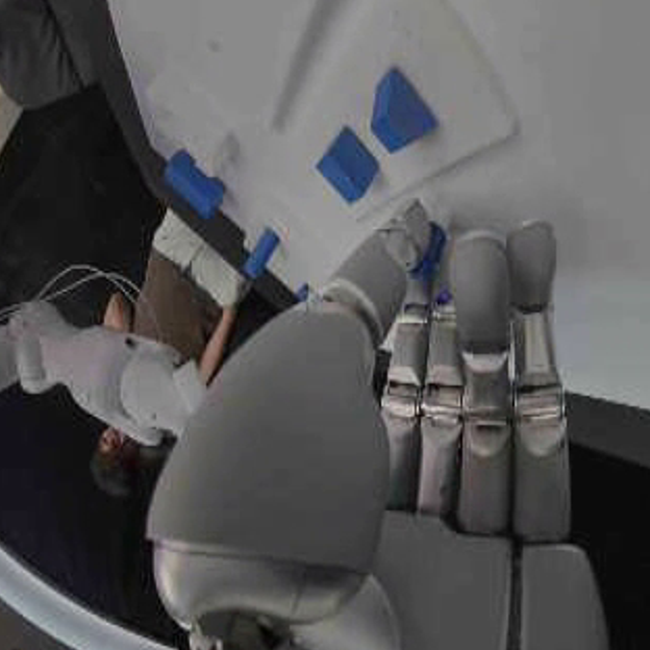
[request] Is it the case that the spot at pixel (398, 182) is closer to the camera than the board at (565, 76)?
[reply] no
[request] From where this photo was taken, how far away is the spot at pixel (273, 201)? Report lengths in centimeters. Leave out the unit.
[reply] 22
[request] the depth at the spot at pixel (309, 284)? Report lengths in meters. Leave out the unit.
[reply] 0.31
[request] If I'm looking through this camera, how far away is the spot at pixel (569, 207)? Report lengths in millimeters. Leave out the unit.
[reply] 76
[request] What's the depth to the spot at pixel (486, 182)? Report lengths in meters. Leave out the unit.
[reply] 0.10
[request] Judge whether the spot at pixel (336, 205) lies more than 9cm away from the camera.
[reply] yes
